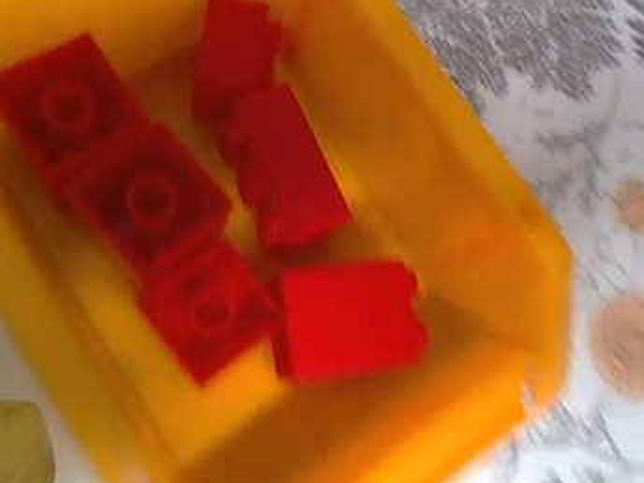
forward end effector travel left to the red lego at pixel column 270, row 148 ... 13.4 centimeters.
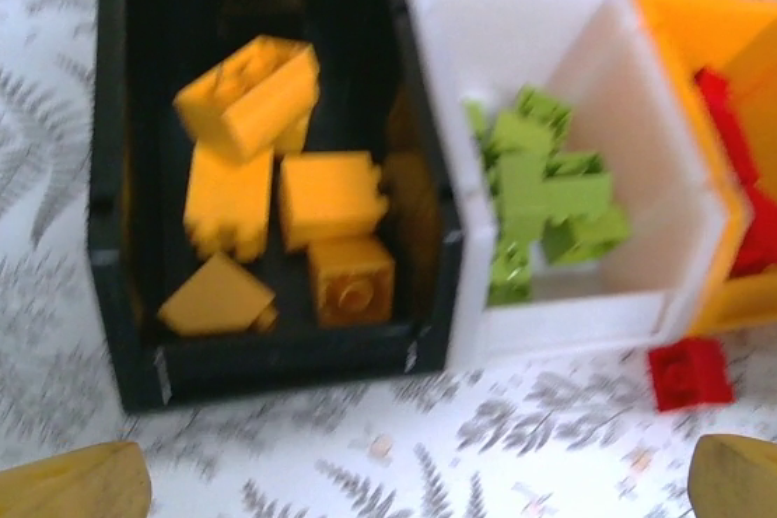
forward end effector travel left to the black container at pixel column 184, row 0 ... 18.3 centimeters.
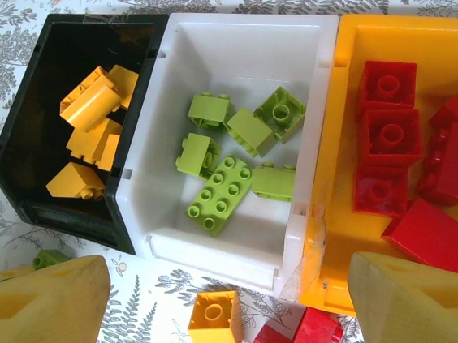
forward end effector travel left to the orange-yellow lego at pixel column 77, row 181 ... 16.6 centimeters.
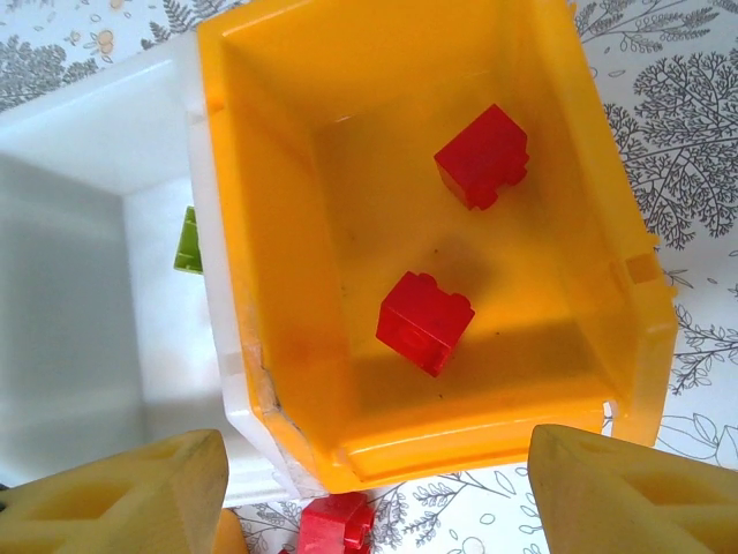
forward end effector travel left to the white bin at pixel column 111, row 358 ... 13.2 centimeters.
